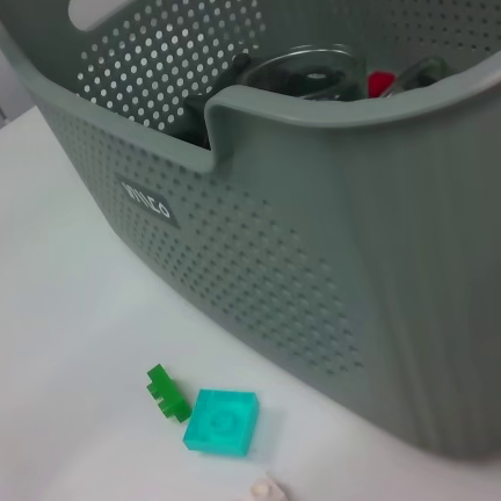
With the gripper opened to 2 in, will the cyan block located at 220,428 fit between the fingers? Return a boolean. true
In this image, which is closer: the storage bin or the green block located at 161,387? the storage bin
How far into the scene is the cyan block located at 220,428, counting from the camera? roughly 14.0 in
